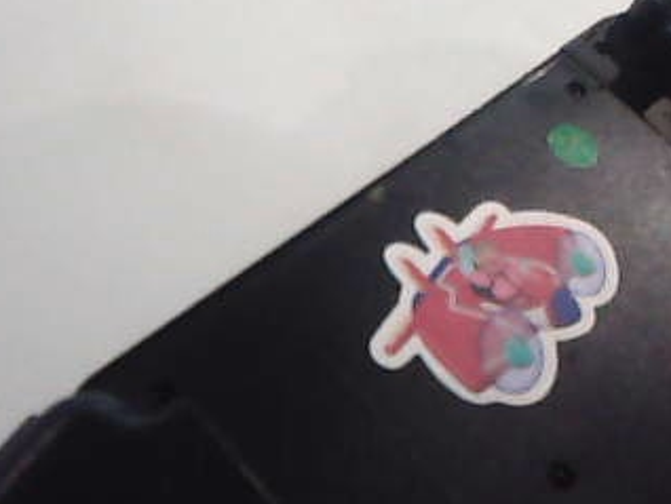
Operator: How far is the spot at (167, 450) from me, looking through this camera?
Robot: 12.4cm
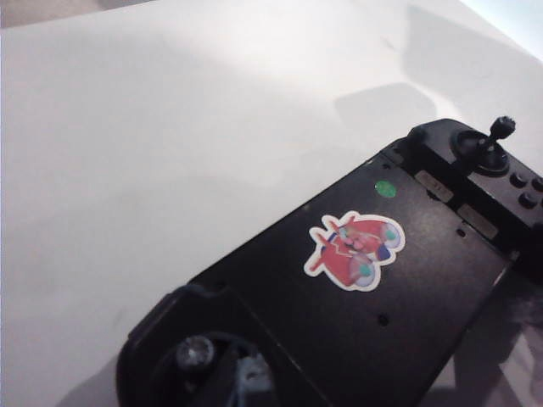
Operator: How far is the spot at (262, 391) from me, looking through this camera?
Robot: 7.8cm
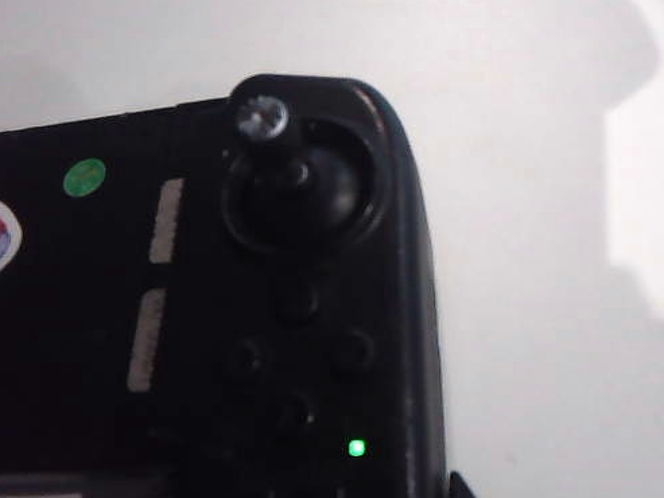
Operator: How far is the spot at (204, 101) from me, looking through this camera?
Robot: 13.3cm
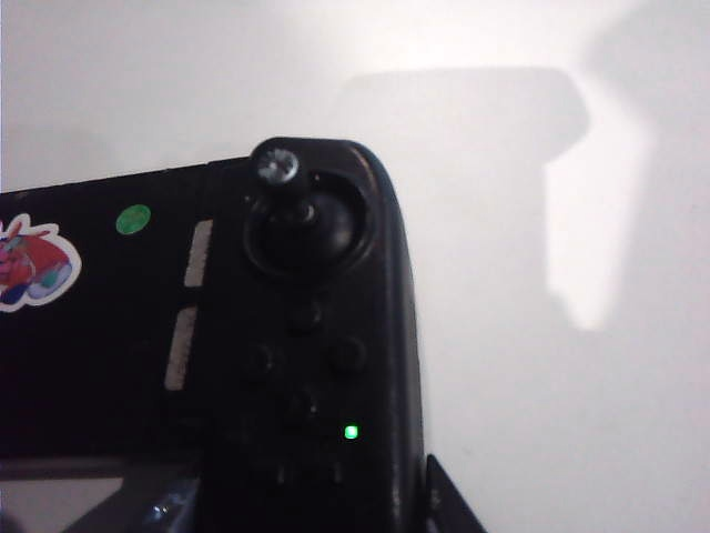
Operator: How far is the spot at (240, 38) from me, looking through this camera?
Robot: 20.8cm
